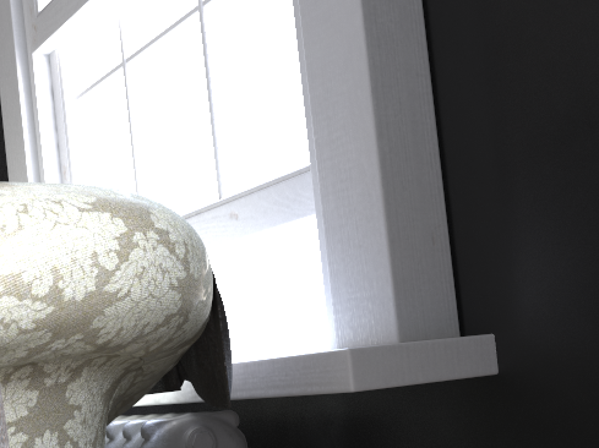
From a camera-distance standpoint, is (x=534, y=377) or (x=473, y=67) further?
(x=473, y=67)

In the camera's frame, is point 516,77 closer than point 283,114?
Yes

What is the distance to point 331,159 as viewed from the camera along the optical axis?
1938 millimetres

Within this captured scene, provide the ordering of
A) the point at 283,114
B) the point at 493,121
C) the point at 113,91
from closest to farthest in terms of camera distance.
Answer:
the point at 493,121 → the point at 283,114 → the point at 113,91

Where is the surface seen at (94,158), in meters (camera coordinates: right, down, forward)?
(-0.58, -0.19, 3.09)

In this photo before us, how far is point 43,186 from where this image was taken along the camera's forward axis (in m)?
1.16

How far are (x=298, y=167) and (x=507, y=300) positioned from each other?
610 mm

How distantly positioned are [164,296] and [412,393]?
0.85 m

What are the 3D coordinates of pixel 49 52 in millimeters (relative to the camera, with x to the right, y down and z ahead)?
(-742, -508, 3251)

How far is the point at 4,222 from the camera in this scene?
1.06 meters

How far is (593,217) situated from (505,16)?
37 centimetres

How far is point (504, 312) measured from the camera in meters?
1.78

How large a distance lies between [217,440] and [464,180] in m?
0.72

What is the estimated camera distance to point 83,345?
3.87ft

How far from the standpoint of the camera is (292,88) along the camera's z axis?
2.24 metres

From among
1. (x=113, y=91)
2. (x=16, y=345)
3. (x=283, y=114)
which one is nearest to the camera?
(x=16, y=345)

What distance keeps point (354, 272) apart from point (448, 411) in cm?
30

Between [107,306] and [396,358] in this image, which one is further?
[396,358]

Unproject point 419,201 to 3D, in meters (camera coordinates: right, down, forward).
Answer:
(0.20, -0.04, 1.86)

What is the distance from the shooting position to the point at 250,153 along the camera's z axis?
238 cm

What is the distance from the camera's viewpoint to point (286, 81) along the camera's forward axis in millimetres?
2255

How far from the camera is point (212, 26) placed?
2502 mm

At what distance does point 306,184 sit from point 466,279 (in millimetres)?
430
